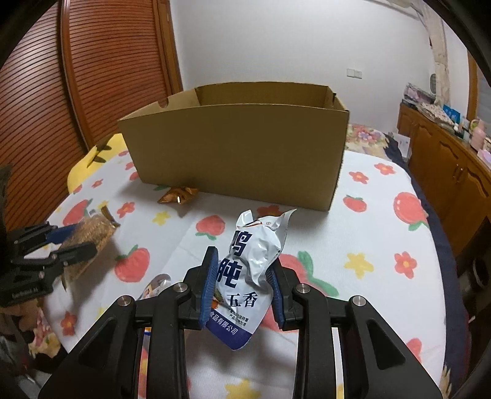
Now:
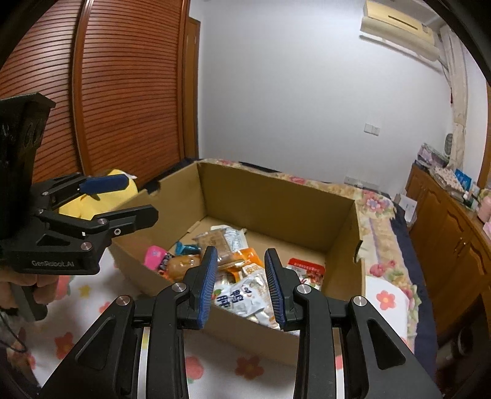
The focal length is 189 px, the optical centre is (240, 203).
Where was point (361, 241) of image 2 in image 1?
[335, 94]
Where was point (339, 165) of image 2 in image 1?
hidden
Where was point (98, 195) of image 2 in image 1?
[104, 158]
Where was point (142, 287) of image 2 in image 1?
[161, 167]
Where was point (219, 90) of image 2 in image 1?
[200, 58]
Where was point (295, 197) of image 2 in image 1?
[280, 92]
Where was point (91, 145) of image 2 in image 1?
[91, 118]
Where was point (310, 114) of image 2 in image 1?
[292, 65]
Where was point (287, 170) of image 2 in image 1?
hidden
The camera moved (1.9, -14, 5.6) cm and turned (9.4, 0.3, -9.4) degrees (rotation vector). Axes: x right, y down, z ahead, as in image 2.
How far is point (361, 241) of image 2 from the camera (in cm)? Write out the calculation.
Match in image 1: (335, 94)
Lens distortion: too large to triangulate
Depth ≈ 18.1 cm
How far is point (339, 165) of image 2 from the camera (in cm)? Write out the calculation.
Match in image 1: hidden, so can't triangulate
Depth ≈ 174.7 cm
